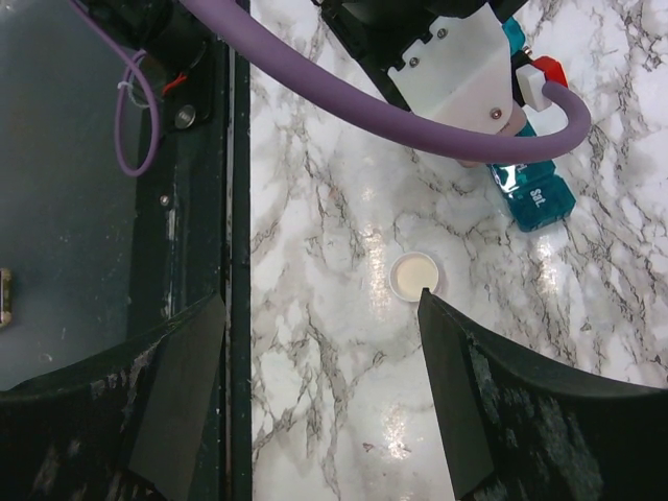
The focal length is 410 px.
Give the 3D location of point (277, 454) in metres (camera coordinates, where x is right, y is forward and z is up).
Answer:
(-0.051, 0.349, -0.173)

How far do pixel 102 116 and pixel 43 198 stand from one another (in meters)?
0.143

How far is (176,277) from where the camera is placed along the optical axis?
43.4 cm

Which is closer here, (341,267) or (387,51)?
(387,51)

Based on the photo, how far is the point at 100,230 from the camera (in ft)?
1.633

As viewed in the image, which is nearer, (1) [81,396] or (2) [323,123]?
(1) [81,396]

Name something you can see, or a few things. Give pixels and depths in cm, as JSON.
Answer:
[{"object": "organizer", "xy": [532, 192], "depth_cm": 29.0}]

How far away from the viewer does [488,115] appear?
8.16 inches

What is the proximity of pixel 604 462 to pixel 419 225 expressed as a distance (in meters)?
0.296

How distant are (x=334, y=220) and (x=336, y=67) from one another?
163mm

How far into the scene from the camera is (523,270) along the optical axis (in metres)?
0.304

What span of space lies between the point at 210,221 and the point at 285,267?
4.31 inches

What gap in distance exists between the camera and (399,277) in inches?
13.36

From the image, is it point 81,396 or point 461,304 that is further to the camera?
point 461,304

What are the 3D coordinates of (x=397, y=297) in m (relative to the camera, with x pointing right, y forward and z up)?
(0.049, 0.337, -0.037)

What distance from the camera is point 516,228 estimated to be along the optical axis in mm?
312

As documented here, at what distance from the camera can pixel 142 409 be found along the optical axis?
0.087 m

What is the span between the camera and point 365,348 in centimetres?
33.8
